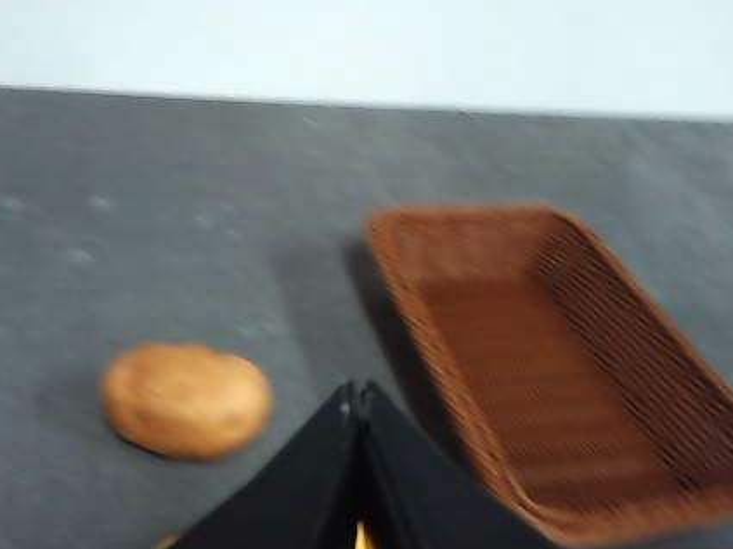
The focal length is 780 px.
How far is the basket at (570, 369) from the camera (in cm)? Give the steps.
Real span: about 28.6 cm
Edge pixels: (407, 209), (687, 525)
Apparent span = sqrt((687 - 407)^2 + (525 - 209)^2) = 422 px
Distance = focal length * real span / apparent span = 780 * 28.6 / 422 = 52.9 cm
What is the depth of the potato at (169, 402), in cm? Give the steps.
Real span: about 9.3 cm
Edge pixels: (101, 402), (272, 402)
Apparent span = 272 - 101 = 171 px
Distance = focal length * real span / apparent span = 780 * 9.3 / 171 = 42.4 cm
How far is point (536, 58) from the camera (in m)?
0.913
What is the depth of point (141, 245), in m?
0.601
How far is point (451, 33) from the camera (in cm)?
85.7
